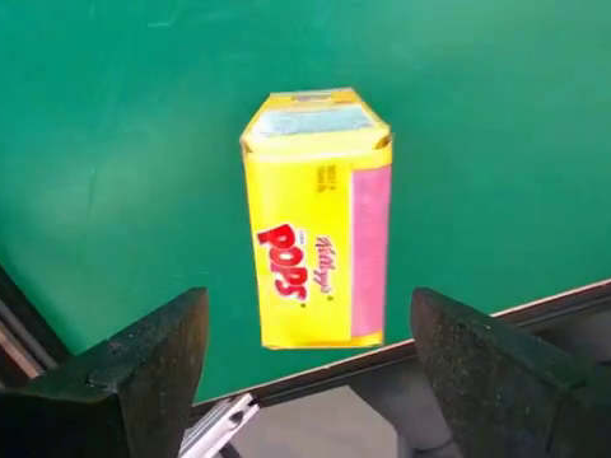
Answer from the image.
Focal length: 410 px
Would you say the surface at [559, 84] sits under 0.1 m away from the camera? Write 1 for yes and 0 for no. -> 0
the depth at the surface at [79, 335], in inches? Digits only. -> 11.4
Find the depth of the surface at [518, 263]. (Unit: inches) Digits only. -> 10.7
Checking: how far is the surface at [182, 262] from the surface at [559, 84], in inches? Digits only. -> 9.4
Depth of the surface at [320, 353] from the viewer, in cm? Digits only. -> 30.2
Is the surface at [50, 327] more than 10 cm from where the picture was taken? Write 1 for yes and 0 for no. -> 1
